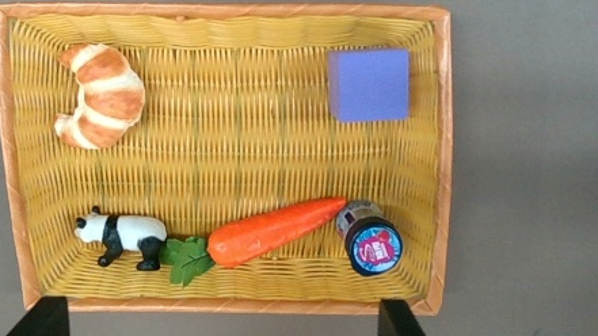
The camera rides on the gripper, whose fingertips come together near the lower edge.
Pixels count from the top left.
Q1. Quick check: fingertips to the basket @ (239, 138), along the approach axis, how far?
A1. 363 millimetres

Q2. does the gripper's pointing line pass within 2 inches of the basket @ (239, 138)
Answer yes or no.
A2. yes

